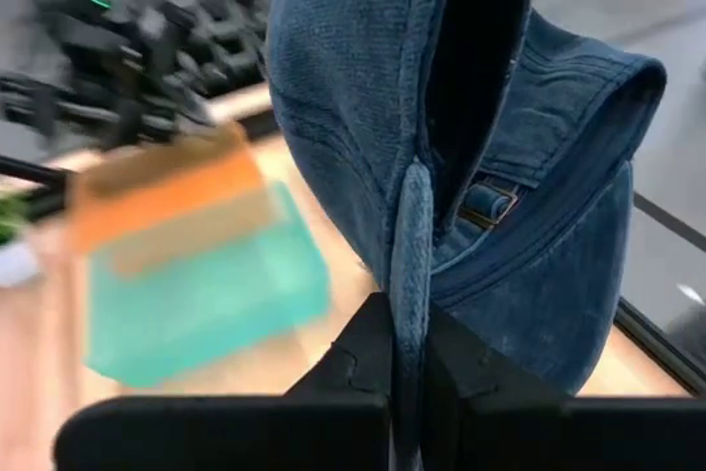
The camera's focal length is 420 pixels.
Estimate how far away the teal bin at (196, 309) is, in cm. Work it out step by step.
Physical span ≈ 28.5 cm
Opposite edges: (89, 331), (313, 241)
Span in pixels = √((313 - 89)² + (331 - 241)²) = 241 px
Depth = focal length × physical span / span in pixels = 420 × 28.5 / 241 = 49.7 cm
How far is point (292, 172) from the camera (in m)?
0.687
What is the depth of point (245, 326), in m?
0.462
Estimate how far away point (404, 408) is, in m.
0.082
